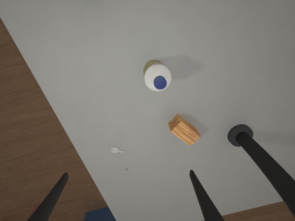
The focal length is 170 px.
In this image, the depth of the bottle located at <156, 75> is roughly 414 mm.
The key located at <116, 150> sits 666 mm from the camera.
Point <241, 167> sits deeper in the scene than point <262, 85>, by 143 mm.
